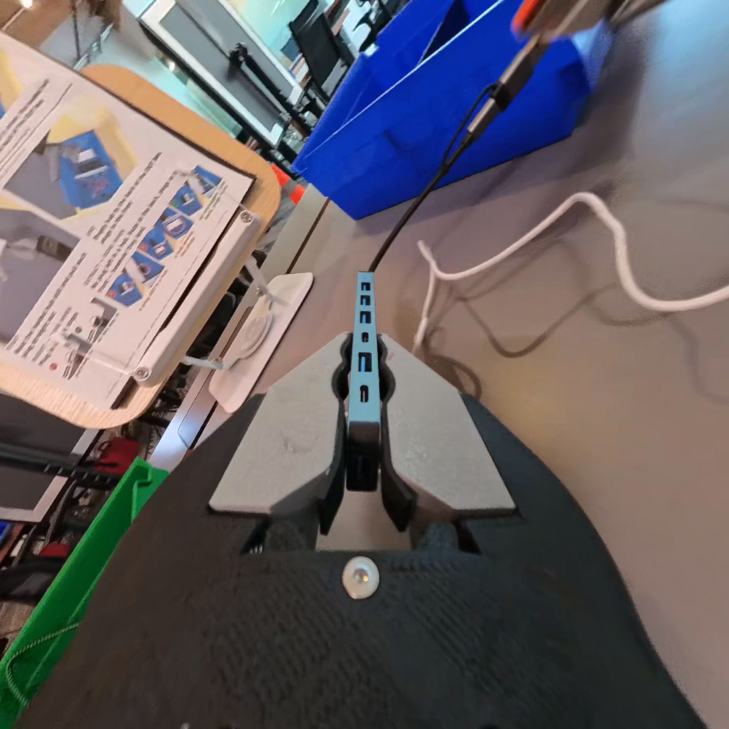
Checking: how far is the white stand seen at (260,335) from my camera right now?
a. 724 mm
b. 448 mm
b. 448 mm
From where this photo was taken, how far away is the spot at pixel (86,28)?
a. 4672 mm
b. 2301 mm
a. 4672 mm
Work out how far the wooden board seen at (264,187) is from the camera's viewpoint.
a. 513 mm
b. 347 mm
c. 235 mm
b. 347 mm
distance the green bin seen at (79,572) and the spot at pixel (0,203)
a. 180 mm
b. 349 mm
b. 349 mm
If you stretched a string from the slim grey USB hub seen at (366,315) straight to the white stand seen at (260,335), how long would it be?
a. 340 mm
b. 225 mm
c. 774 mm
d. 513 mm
a. 340 mm
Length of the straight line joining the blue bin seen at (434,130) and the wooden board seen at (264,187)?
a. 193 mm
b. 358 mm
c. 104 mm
a. 193 mm
